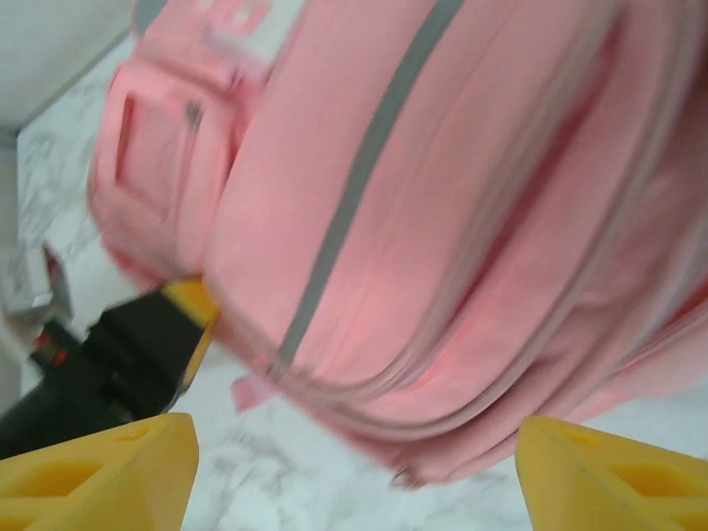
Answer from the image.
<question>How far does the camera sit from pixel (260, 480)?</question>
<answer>Around 0.356 m</answer>
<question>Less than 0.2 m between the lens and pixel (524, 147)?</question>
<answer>Yep</answer>
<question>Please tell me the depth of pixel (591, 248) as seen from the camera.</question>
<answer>Around 0.168 m</answer>
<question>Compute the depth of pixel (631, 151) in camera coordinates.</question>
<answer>Around 0.163 m</answer>
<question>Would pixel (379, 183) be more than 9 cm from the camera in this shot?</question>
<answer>Yep</answer>
